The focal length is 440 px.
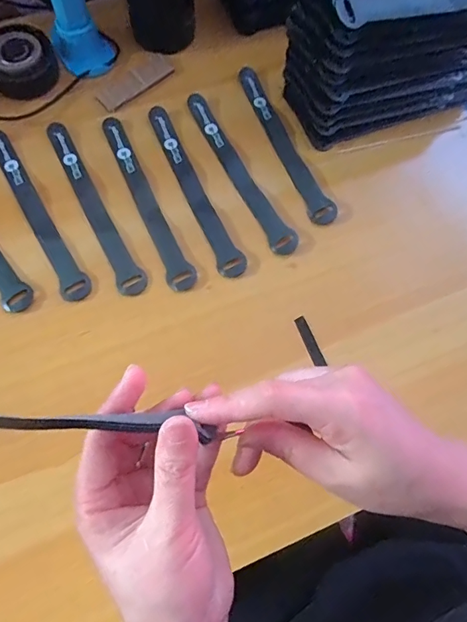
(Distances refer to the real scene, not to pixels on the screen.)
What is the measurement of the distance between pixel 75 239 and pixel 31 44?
234 millimetres

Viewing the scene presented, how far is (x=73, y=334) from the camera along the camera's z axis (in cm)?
38.5

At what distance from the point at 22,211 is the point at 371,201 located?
1.099 feet

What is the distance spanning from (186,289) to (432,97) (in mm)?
342

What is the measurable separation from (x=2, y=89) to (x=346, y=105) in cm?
36.1

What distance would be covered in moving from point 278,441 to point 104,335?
0.692 ft

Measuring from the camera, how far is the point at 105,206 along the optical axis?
42.9 cm

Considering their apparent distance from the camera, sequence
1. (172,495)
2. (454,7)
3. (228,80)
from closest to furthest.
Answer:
(172,495), (454,7), (228,80)

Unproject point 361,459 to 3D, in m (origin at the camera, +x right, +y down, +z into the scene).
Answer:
(0.062, 0.072, 0.215)

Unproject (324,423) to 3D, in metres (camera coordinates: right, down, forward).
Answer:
(0.044, 0.054, 0.214)

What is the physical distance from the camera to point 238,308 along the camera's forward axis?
0.39 m

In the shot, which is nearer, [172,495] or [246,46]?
[172,495]

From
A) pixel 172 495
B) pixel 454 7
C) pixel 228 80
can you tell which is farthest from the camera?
pixel 228 80

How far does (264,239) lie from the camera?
1.371 feet

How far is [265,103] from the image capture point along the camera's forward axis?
48.6 centimetres

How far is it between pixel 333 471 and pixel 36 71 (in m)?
0.50

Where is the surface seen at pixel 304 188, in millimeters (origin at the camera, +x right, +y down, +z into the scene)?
(71, -122, 443)

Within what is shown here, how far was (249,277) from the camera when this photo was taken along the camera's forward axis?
0.40 meters

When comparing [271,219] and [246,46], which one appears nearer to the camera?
[271,219]

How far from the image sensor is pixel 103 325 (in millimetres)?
387

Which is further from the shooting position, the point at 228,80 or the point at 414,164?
the point at 228,80

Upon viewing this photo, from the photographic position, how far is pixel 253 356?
0.37 metres

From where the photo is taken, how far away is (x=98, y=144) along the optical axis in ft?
1.50
